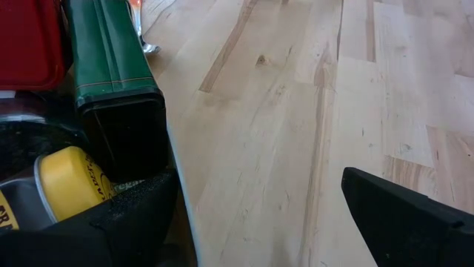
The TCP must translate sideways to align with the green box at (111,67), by 2.1 in to the left.
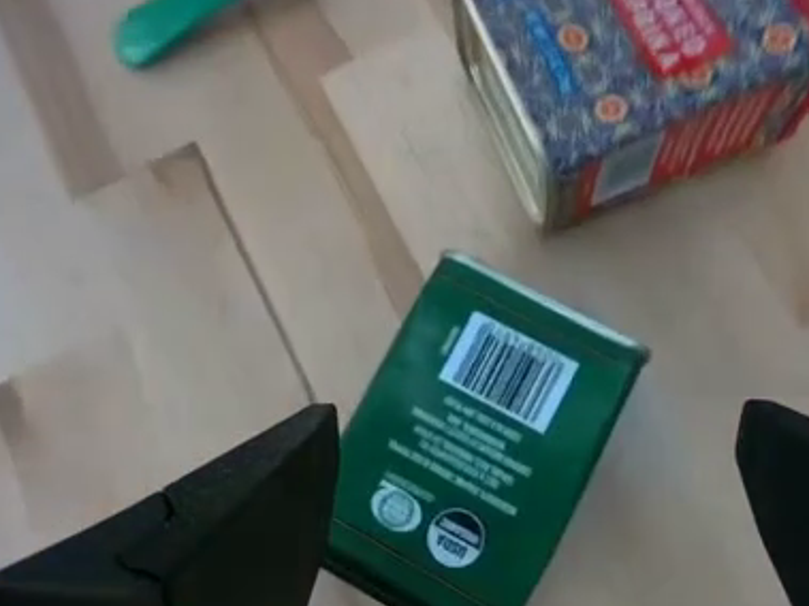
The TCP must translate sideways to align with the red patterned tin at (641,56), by 1.2 in to the right.
